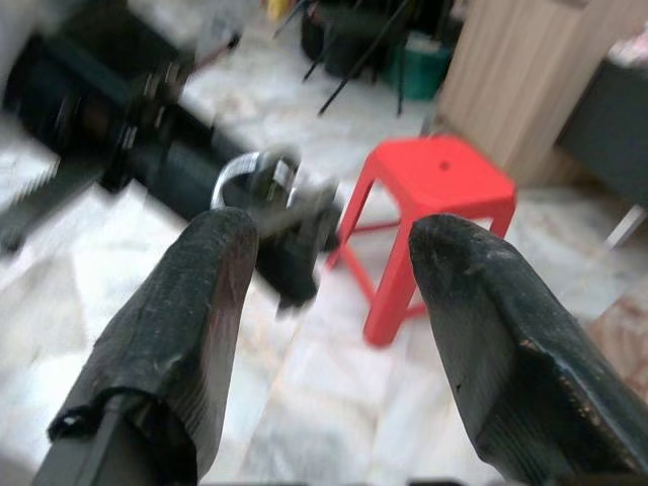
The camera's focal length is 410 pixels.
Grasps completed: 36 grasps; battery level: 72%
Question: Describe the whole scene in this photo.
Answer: Two dark gripper fingers reach in from the bottom of a slightly blurry indoor view. Beyond them, a red stool stands on a pale, marble-patterned floor, with a black mechanical arm to its left. In the background are thin black legs like a tripod's, a green container and a wood-grain panel.

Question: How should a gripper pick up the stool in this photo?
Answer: Grip it firmly by one edge of the seat or by a leg, and lift slowly so it doesn't tip.

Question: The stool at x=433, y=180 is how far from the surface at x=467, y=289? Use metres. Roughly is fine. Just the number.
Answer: 0.82

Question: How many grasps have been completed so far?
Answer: So far, 36 grasps have been completed.

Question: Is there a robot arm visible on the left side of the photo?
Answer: Yes, a black robot arm is visible on the left.

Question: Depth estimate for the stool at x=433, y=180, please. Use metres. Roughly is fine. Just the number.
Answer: 0.86

